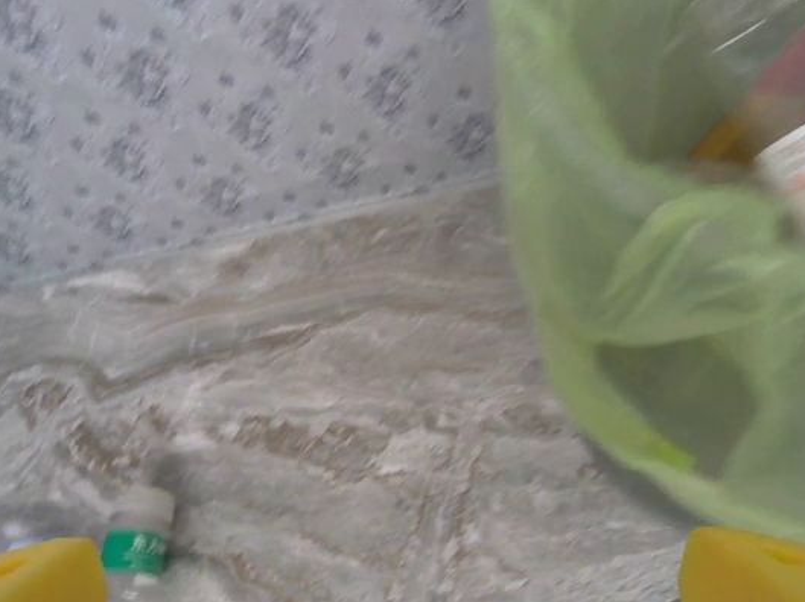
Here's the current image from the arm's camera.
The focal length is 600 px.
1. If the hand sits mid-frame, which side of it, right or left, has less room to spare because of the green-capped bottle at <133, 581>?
Left.
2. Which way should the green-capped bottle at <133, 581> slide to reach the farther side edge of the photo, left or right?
Right.
